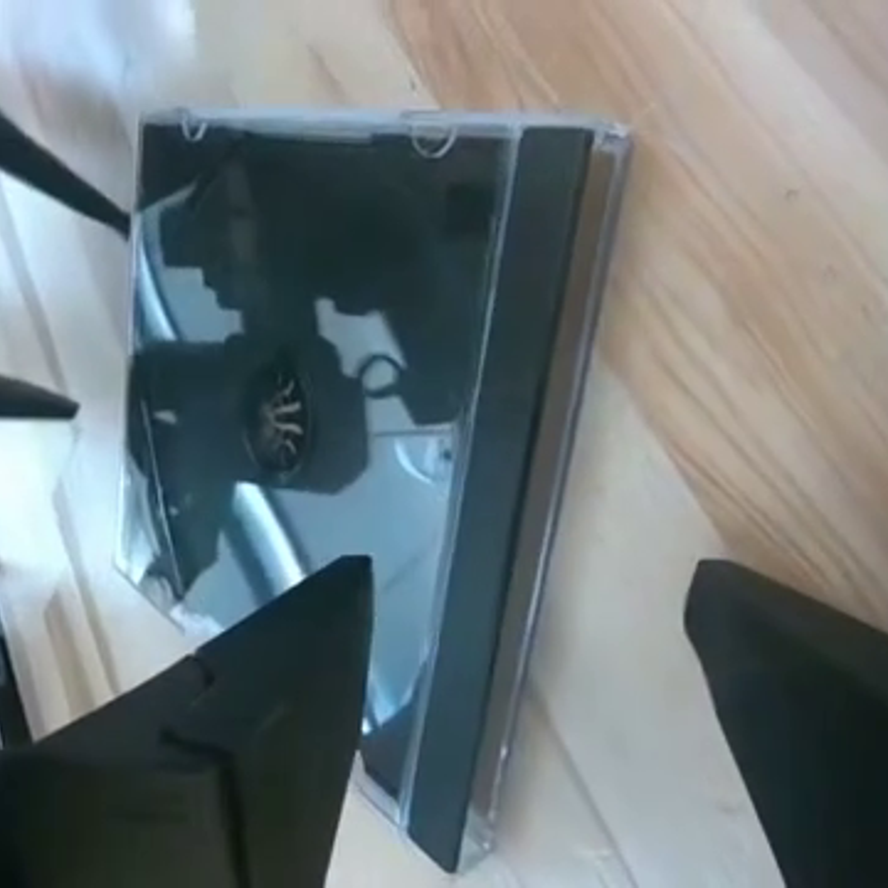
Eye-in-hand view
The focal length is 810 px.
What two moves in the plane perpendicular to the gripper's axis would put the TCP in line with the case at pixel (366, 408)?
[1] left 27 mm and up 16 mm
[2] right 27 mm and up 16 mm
[1] left 27 mm and up 16 mm
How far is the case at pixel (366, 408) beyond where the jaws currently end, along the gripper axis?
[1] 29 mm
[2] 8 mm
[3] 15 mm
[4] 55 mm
[1] 29 mm
